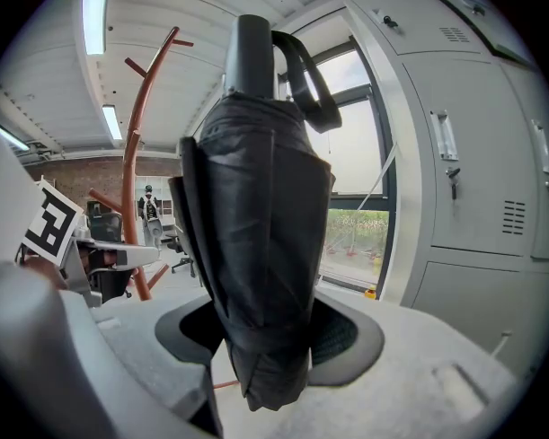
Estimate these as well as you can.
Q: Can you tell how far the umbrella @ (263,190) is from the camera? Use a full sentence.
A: The umbrella @ (263,190) sits 55 mm from the camera.
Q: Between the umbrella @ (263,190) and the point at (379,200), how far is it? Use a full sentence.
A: The umbrella @ (263,190) lies at a distance from the point at (379,200) of about 998 mm.
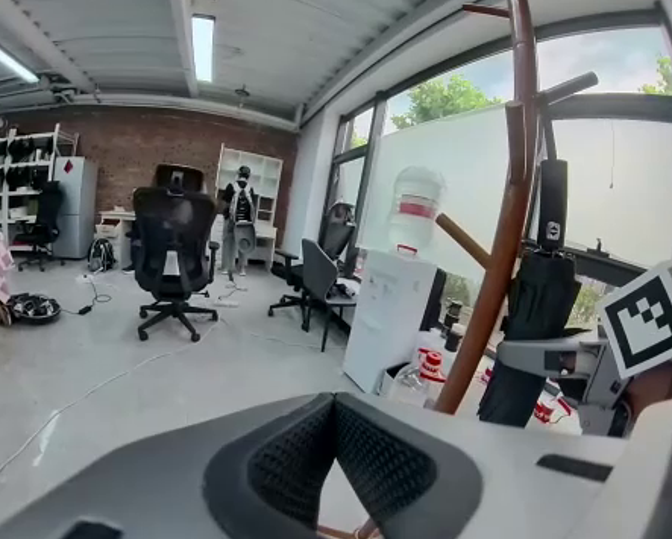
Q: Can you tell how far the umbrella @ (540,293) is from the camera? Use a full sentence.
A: The umbrella @ (540,293) sits 191 mm from the camera.
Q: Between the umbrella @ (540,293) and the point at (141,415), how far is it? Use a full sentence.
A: The umbrella @ (540,293) lies at a distance from the point at (141,415) of about 1375 mm.
